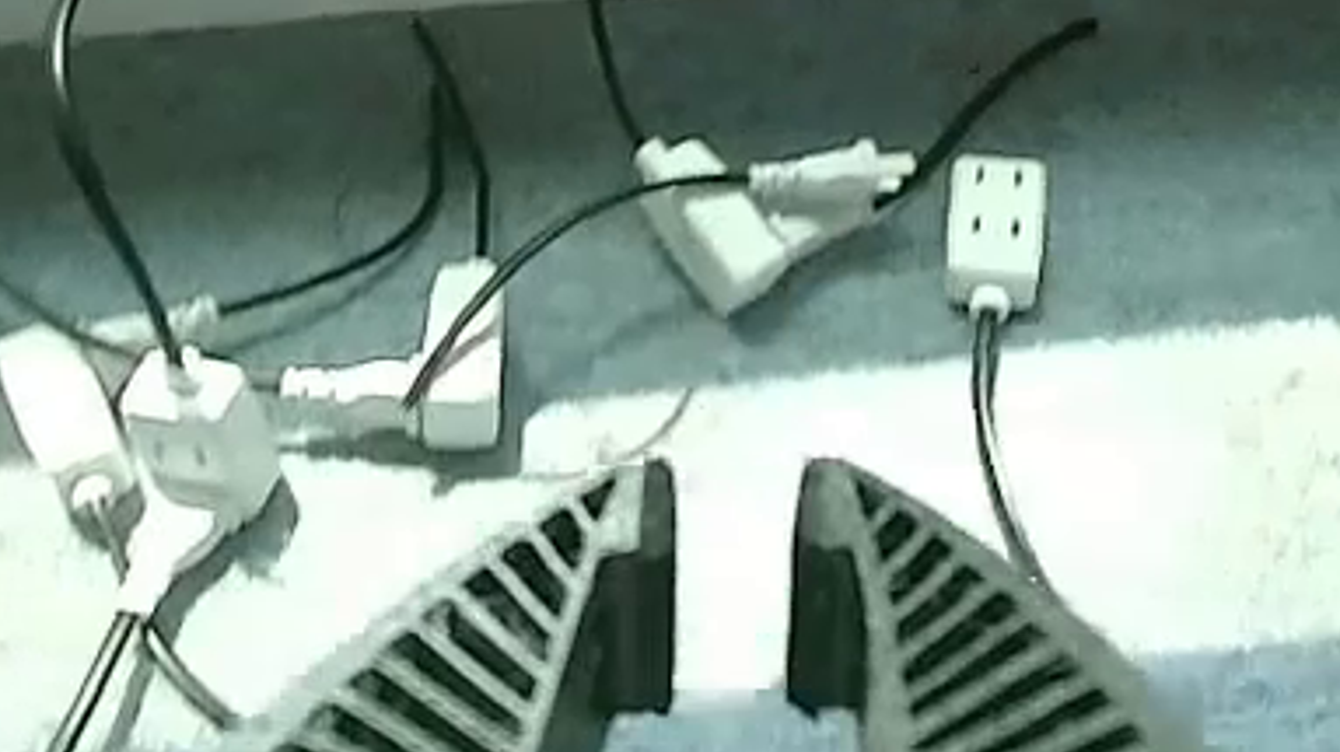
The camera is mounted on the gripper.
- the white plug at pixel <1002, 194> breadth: 30 millimeters
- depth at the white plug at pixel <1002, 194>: 494 millimeters
